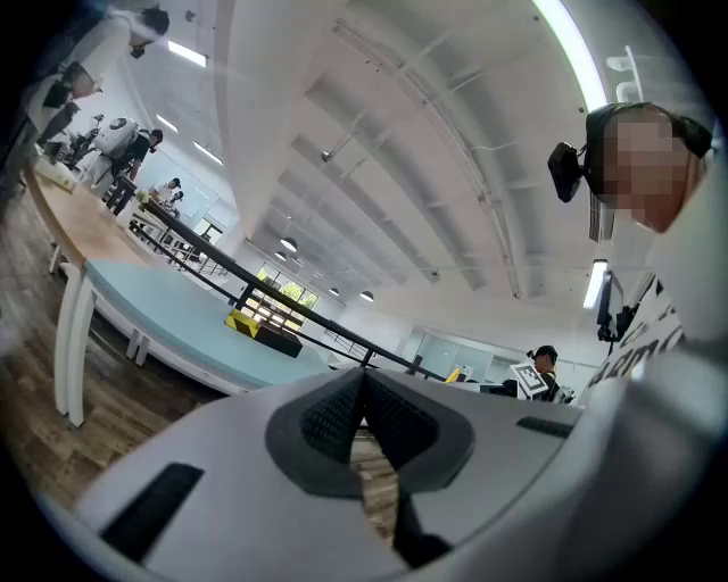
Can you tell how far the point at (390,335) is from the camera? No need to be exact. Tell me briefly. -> 5.8 m or so.
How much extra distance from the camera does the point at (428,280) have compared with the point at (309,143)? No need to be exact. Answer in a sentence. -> The point at (428,280) is 2.4 m farther back.
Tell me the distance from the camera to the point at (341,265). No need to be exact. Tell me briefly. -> Close to 6.6 m.
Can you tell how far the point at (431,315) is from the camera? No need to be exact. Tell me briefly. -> 5.1 m.
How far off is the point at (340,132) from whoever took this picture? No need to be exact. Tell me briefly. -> 2.3 m, roughly.
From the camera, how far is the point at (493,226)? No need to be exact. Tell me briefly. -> Estimated at 2.3 m.
